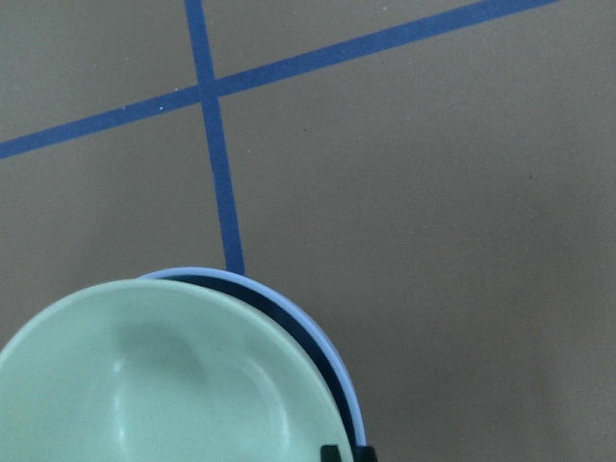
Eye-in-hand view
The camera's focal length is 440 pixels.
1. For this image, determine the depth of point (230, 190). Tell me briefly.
It's about 230mm away.
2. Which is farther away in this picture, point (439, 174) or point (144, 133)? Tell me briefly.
Point (144, 133) is further away.
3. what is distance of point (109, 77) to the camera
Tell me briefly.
It's 250mm away.
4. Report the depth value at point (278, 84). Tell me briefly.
Its depth is about 227mm.
